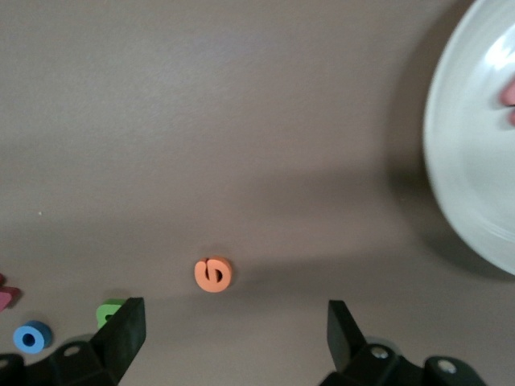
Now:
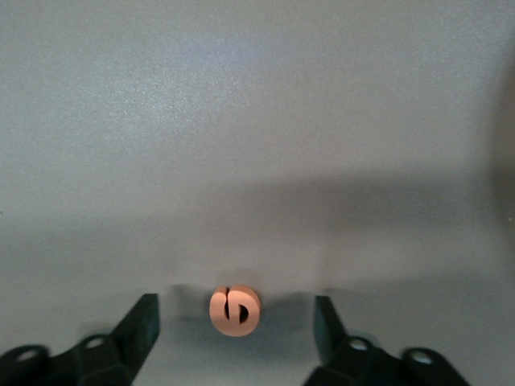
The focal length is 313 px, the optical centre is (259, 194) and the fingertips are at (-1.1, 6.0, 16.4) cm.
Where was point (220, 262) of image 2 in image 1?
[202, 240]
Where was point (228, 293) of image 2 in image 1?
[207, 261]
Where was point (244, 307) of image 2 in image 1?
[219, 271]
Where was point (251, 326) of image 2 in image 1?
[225, 283]
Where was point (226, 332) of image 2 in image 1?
[207, 289]
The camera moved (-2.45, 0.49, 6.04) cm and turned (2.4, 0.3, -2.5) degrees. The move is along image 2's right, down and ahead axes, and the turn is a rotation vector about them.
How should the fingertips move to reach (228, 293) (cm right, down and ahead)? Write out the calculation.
Match in image 1: (207, 261)
Lens distortion: small
Without the rotation = (207, 261) rotated by (-2.4, -0.3, 2.5) degrees = (202, 273)
Parallax in x = 202 - 228 = -26 px
Pixels from centre = 202 - 259 = -57 px
Depth = (focal length * move right - pixels from centre * move ahead) / parallax = (313 * (-2.45) - (-57) * 6.04) / (-26) = (-766.85 - (-344.28)) / (-26) = -422.57 / (-26) = 16.3 cm
Right of the camera = (x - centre x) * depth / focal length = (228 - 259) * 16.3 / 313 = -1.6 cm
Down from the camera = (y - centre y) * depth / focal length = (293 - 194) * 16.3 / 313 = 5.2 cm
From the fingertips = (right, down, depth) - fingertips = (-1.6, 5.2, 16.3) - (-1.1, 6.0, 16.4) = (-0.5, -0.8, -0.1) cm
Is that point where the fingertips would close? yes
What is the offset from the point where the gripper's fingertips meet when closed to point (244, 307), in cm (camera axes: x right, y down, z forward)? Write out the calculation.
Match in image 1: (219, 271)
Lens distortion: small
Without the rotation = (219, 271) rotated by (-2.4, -0.3, 2.5) degrees = (213, 283)
Parallax in x = 213 - 244 = -31 px
Pixels from centre = 213 - 259 = -46 px
Depth = (focal length * move right - pixels from centre * move ahead) / parallax = (313 * (-2.45) - (-46) * 6.04) / (-31) = (-766.85 - (-277.84)) / (-31) = -489.01 / (-31) = 15.8 cm
Right of the camera = (x - centre x) * depth / focal length = (244 - 259) * 15.8 / 313 = -0.8 cm
Down from the camera = (y - centre y) * depth / focal length = (307 - 194) * 15.8 / 313 = 5.7 cm
From the fingertips = (right, down, depth) - fingertips = (-0.8, 5.7, 15.8) - (-1.1, 6.0, 16.4) = (0.3, -0.3, -0.6) cm
Is that point where the fingertips would close? yes
